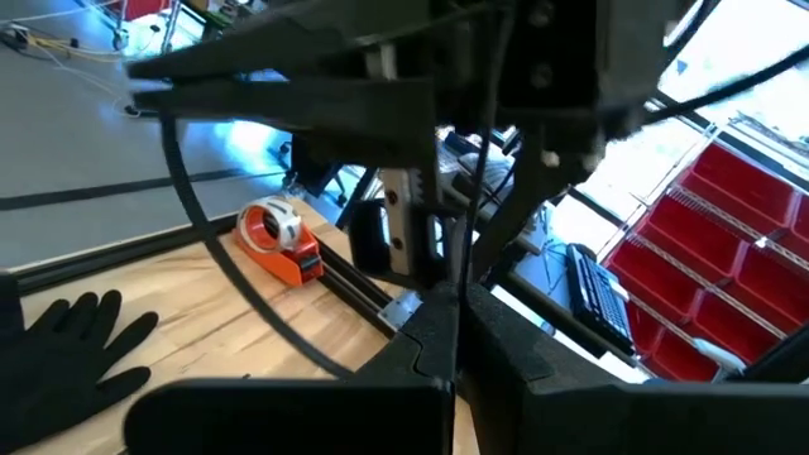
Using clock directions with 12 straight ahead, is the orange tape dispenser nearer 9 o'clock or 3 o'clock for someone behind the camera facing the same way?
9 o'clock
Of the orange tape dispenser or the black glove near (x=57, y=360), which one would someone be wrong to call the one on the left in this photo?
The orange tape dispenser
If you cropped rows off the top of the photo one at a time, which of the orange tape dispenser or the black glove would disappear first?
The orange tape dispenser
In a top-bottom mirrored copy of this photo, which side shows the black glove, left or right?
Left
